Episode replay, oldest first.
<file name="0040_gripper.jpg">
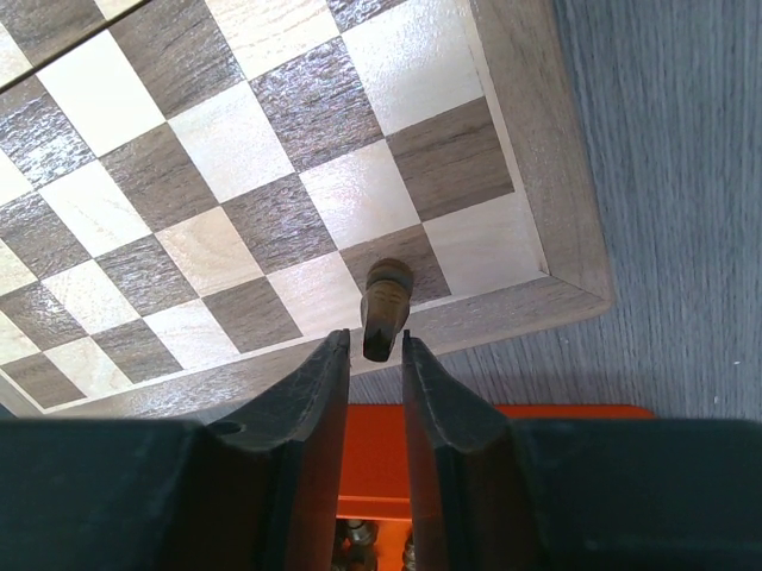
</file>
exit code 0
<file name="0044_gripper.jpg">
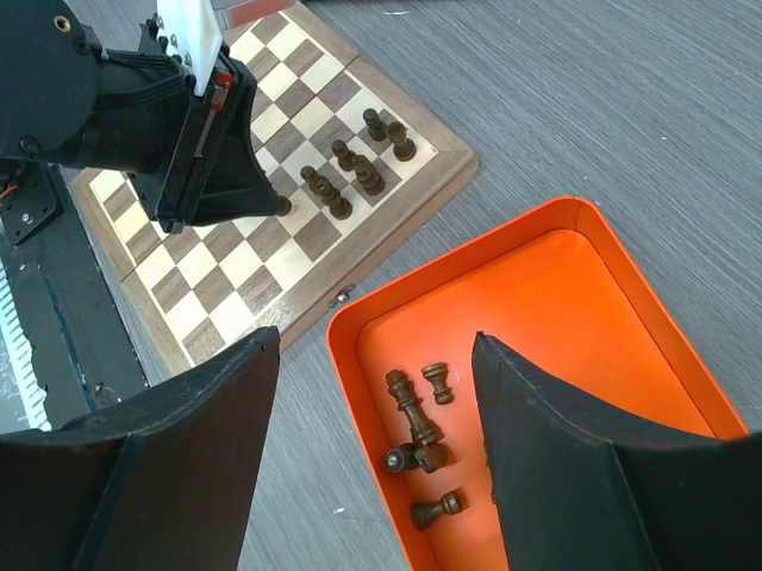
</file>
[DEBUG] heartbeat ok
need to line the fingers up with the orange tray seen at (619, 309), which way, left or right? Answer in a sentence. With the gripper as reference, the orange tray seen at (619, 309) sits to the right.
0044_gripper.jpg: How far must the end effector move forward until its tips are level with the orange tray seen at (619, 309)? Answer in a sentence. The approach-axis offset between the TCP and the orange tray seen at (619, 309) is 9.9 cm.
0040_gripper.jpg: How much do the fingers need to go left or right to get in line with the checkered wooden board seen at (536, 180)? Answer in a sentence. Compared with the fingertips, the checkered wooden board seen at (536, 180) sits off to the side by 4.8 cm right.
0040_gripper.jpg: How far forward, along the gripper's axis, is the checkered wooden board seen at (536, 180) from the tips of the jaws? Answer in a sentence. Counting only the direction the gripper points, the checkered wooden board seen at (536, 180) is ahead of the jaw tips by 3.1 cm.
